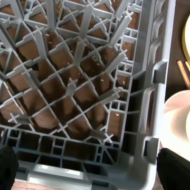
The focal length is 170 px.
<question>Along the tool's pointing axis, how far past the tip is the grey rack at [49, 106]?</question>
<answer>15.9 centimeters.</answer>
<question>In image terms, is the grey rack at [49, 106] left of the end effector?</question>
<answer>Yes.</answer>
